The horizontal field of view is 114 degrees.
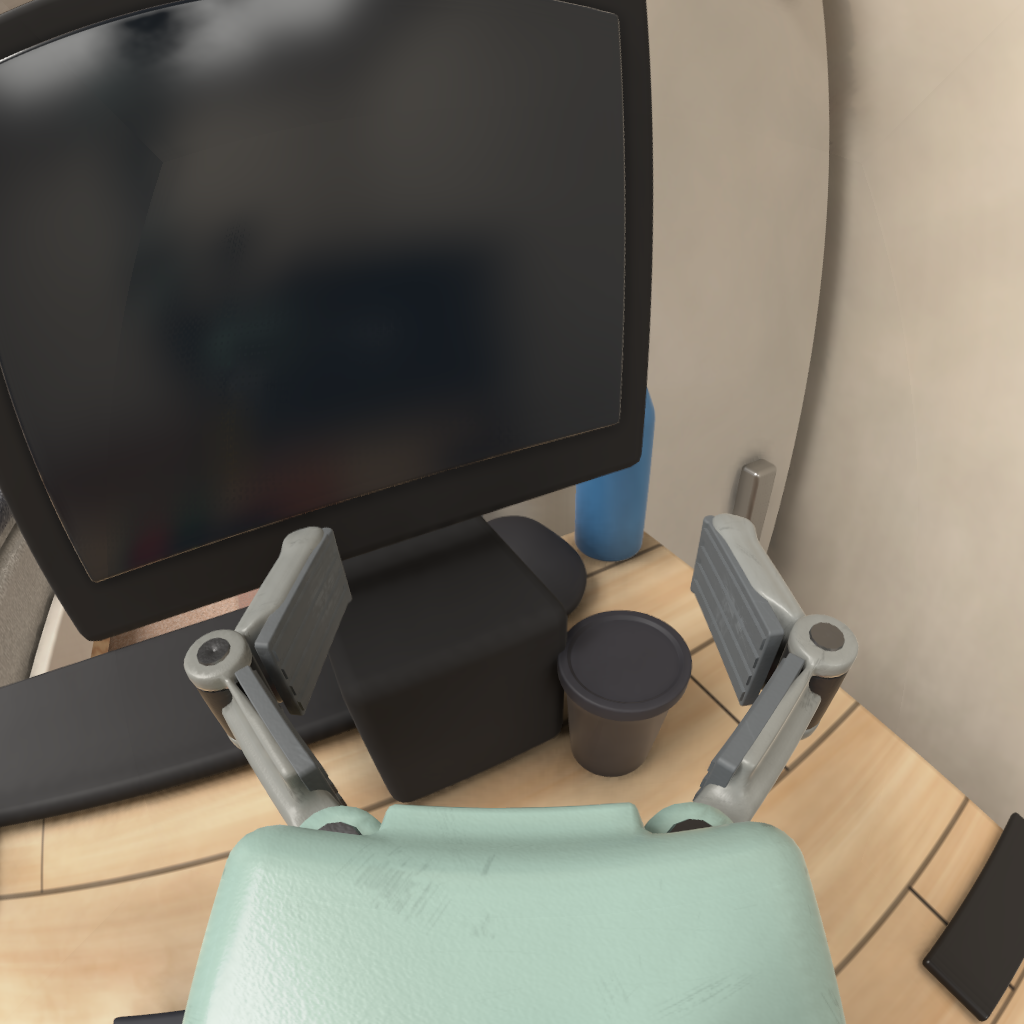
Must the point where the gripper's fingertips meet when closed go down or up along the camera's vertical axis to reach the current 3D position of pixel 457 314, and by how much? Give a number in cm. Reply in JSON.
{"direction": "up", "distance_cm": 9.8}

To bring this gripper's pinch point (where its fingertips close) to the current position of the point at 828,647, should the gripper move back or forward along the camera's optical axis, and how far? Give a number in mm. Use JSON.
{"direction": "back", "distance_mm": 53}

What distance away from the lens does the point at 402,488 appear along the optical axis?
249mm

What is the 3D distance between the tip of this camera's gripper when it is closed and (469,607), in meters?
0.127

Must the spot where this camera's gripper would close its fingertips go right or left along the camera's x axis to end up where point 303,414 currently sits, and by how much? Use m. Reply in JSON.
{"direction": "left", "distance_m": 0.088}

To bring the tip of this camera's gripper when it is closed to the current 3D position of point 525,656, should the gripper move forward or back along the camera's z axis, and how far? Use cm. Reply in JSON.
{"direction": "forward", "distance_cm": 11.6}

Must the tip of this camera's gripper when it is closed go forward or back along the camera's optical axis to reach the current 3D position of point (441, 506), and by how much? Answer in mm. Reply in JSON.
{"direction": "forward", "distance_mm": 129}

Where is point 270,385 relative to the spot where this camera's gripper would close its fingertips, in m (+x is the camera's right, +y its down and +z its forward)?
(-0.098, -0.063, 0.052)

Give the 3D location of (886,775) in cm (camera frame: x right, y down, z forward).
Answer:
(25.4, 17.9, 25.3)

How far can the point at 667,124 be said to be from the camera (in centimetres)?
42.8

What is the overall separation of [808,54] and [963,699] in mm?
1103

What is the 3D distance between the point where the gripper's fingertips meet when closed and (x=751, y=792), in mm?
84

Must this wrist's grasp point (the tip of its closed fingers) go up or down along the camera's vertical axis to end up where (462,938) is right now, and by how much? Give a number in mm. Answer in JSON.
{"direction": "down", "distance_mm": 30}

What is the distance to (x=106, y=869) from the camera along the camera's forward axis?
0.206 metres

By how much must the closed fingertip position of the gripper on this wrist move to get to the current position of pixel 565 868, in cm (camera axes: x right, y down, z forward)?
(0.4, 2.5, -9.1)

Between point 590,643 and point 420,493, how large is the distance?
0.121m

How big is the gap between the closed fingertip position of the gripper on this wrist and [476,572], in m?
0.146

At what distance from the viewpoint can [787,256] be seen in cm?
60.3

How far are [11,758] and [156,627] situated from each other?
1348mm

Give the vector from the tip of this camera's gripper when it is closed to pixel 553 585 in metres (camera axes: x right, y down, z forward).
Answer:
(0.032, 0.047, 0.277)
